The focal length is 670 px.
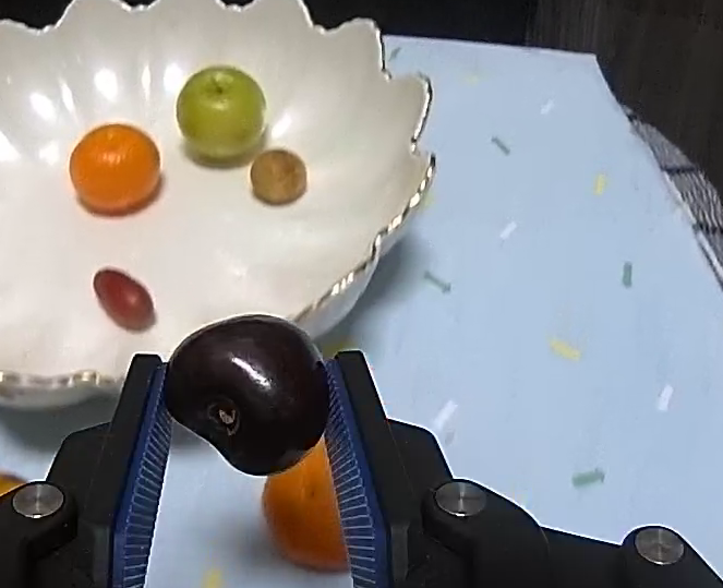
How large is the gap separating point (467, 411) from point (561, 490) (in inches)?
1.96

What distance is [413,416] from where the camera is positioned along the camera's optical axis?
261mm

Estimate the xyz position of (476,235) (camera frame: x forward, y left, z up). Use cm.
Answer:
(32.8, -5.7, 2.8)

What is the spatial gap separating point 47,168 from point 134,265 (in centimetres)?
9.7

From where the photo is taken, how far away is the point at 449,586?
2.76 inches

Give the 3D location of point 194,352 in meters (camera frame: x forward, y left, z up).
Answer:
(0.108, 0.027, -0.010)

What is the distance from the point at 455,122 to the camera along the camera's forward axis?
1.286ft

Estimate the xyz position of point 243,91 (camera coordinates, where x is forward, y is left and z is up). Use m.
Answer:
(0.325, 0.058, 0.102)

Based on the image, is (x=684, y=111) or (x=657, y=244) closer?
(x=657, y=244)

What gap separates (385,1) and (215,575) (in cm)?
47.3

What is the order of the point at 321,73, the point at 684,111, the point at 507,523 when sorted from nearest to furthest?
the point at 507,523 < the point at 321,73 < the point at 684,111

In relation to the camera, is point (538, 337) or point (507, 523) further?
point (538, 337)

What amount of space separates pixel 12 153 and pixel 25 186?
0.088ft

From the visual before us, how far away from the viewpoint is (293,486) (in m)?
0.207

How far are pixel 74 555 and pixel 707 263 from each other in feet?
1.048

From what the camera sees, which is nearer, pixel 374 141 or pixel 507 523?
pixel 507 523

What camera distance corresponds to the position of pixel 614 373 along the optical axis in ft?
0.895

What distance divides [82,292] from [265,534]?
0.457 ft

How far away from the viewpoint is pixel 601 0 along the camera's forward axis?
1.677 ft

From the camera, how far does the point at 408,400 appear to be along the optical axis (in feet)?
0.872

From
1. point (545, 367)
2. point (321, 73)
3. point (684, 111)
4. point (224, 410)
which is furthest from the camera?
point (684, 111)

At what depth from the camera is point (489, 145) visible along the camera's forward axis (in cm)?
37.7

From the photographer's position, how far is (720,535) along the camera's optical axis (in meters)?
0.220
